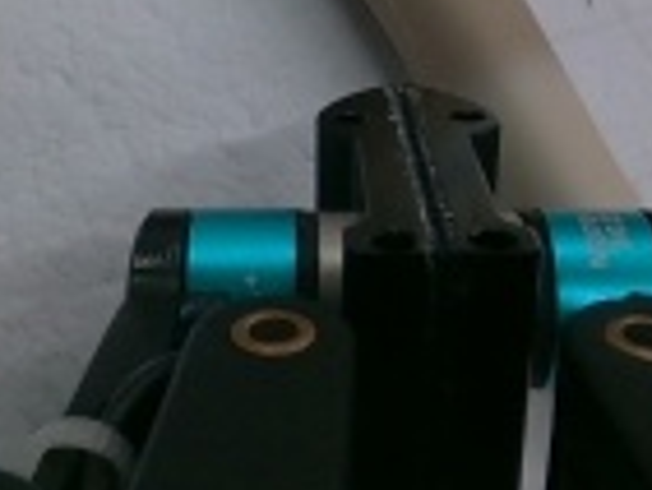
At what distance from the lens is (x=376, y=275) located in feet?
0.251

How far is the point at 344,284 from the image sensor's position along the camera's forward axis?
7.8 centimetres

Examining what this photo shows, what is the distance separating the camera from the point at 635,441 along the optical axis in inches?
2.46

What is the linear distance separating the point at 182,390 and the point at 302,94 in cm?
6.4

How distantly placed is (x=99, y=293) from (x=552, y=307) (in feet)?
0.151

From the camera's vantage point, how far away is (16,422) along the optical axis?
94 millimetres

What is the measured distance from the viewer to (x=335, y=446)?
0.199 ft

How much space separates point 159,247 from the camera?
8.0 cm

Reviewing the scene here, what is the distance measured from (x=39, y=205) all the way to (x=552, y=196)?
0.175 ft

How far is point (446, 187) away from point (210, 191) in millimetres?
36

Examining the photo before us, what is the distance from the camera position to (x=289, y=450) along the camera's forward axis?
6.0 centimetres

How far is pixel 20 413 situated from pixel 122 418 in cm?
2.8

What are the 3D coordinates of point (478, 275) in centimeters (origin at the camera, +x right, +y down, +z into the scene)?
(1.1, 0.2, 7.6)

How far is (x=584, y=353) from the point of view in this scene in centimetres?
7.0

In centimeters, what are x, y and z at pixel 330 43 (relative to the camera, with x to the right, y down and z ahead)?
(0.1, -2.6, 12.7)

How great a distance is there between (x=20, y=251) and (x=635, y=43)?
0.331 feet

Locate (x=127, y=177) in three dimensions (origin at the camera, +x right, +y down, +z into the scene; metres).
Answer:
(-0.021, -0.007, 0.108)

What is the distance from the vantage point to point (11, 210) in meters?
0.101
